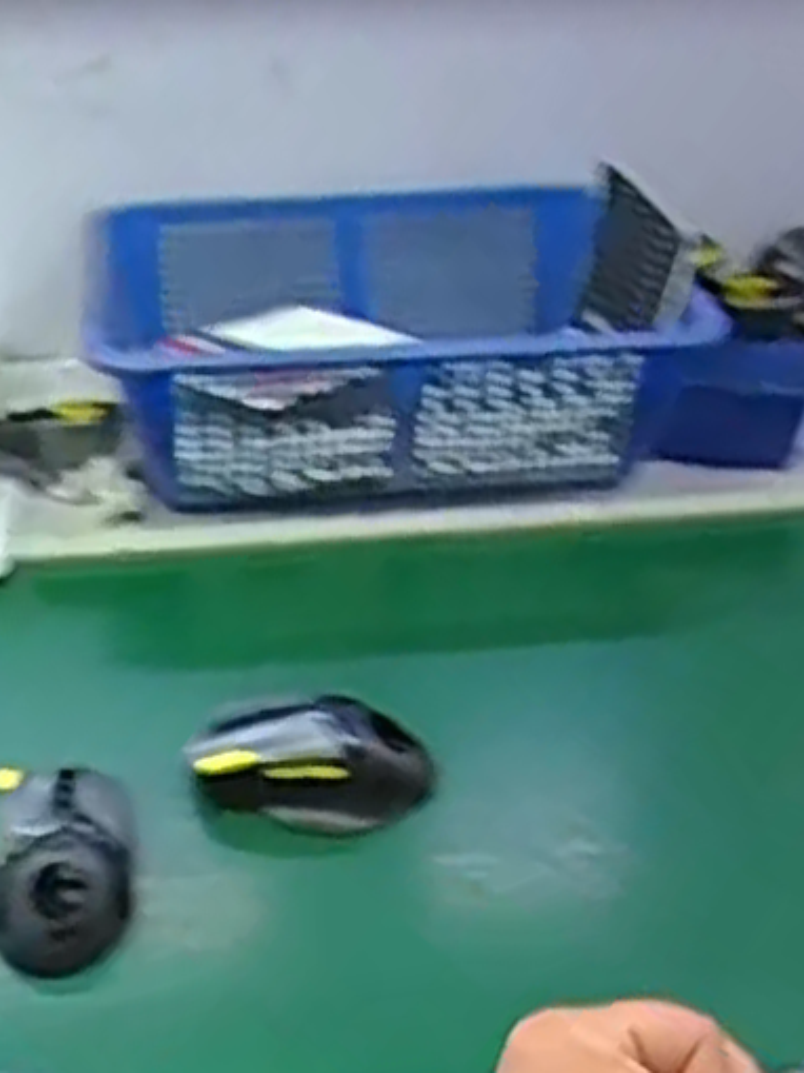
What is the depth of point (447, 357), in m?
0.936
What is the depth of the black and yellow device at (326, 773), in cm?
73.6
